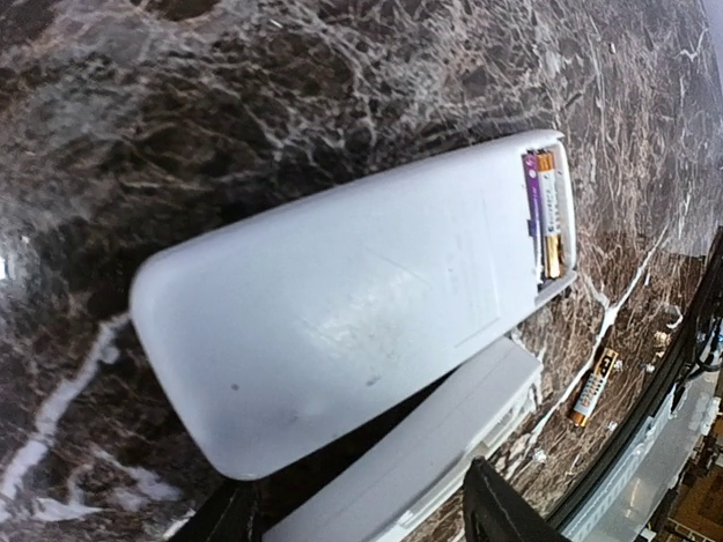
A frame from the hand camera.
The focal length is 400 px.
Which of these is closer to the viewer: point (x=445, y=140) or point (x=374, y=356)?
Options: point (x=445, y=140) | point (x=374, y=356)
point (x=374, y=356)

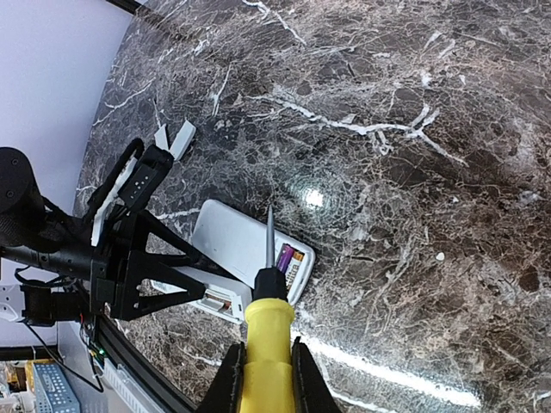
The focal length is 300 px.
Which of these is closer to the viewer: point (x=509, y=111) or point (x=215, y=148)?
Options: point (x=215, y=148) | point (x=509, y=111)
point (x=509, y=111)

